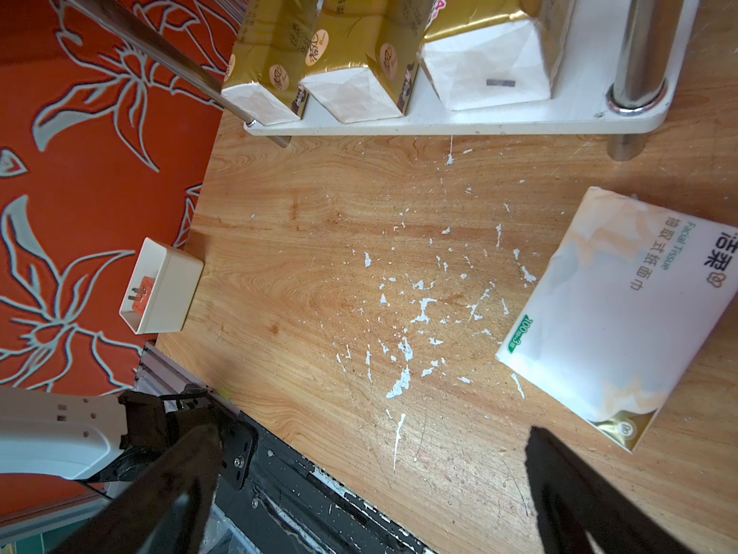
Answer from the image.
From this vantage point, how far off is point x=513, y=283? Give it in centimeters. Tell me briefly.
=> Measured from the camera, point x=513, y=283 is 27.9 cm away.
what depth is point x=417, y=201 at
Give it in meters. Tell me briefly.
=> From the lens, point x=417, y=201 is about 0.357 m away.
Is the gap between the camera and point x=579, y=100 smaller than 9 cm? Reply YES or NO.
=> NO
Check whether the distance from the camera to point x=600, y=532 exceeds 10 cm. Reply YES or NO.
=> NO
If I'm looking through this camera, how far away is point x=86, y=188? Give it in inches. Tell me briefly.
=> Point x=86, y=188 sits 22.5 in from the camera.
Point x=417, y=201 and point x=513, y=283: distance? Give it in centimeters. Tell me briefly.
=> A string stretched from point x=417, y=201 to point x=513, y=283 would measure 13.8 cm.
